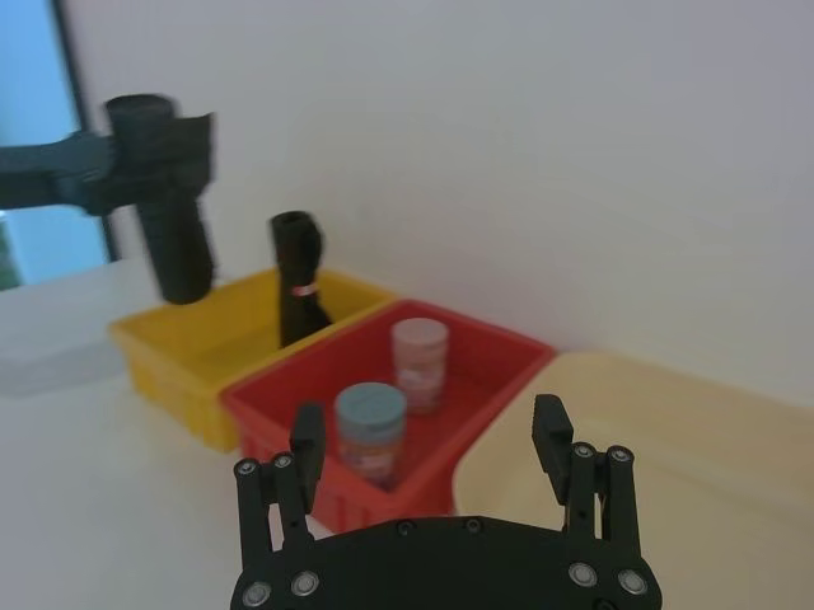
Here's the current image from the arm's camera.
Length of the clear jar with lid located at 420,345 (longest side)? In real life, the clear jar with lid located at 420,345 is about 8.8cm long.
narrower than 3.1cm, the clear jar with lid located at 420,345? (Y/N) N
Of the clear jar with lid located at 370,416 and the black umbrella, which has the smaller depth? Of the clear jar with lid located at 370,416 and the black umbrella, nearest the camera position is the clear jar with lid.
